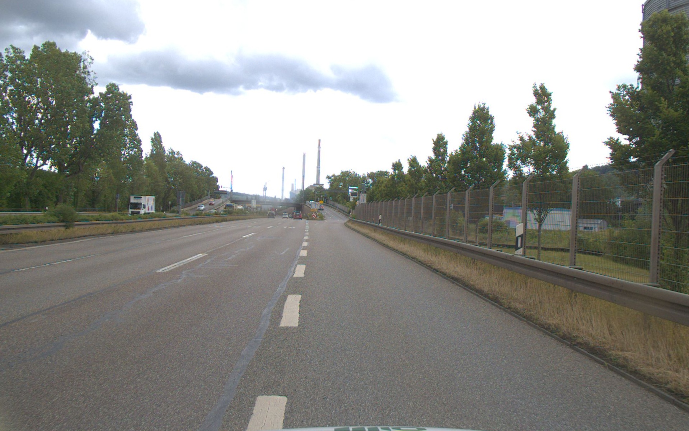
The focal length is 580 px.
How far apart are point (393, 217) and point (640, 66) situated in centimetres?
2302

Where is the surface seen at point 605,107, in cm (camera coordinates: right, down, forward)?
(548, -214, 1243)

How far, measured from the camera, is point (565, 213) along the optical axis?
1081 centimetres

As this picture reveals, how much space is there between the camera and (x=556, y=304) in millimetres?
8661

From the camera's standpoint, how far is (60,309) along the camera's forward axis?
8.83 meters

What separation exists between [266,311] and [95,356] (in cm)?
327

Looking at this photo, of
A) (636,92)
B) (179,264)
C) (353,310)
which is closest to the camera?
(353,310)

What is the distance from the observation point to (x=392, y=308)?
9357mm

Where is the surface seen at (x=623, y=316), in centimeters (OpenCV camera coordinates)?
(335, 122, 711)

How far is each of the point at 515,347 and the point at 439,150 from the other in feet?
98.0

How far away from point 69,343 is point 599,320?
641 centimetres

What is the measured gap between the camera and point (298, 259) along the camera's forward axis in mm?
18437

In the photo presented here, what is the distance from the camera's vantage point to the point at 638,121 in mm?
12336

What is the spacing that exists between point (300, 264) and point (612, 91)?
9.33 m

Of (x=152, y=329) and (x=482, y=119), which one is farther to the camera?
(x=482, y=119)

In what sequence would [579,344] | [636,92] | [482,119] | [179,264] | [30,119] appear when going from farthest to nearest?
[30,119]
[482,119]
[179,264]
[636,92]
[579,344]

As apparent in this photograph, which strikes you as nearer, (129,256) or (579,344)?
(579,344)

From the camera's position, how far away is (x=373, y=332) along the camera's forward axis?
749cm

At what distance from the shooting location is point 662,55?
12.4 m

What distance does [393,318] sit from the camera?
8474 mm

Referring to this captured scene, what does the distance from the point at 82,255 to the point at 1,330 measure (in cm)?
1294

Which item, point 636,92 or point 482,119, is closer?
point 636,92

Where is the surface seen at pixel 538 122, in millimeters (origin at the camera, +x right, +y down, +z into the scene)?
(6655, -3022, 20472)
